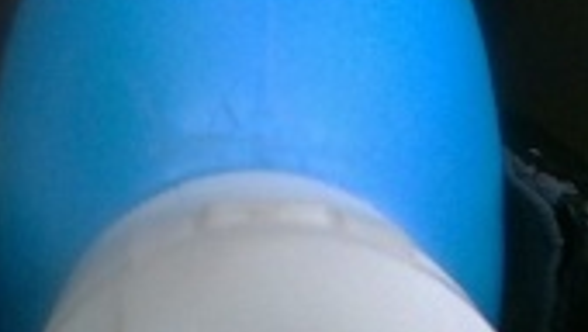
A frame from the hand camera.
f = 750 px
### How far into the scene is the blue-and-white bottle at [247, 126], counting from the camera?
Around 7.5 centimetres

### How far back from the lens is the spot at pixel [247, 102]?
Around 7.6 centimetres

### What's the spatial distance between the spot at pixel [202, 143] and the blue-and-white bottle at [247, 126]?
Around 0.5 centimetres

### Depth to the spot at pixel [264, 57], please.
Around 7.7 centimetres

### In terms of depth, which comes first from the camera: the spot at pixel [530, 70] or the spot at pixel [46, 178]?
The spot at pixel [46, 178]

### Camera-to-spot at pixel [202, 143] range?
Around 7.4 centimetres

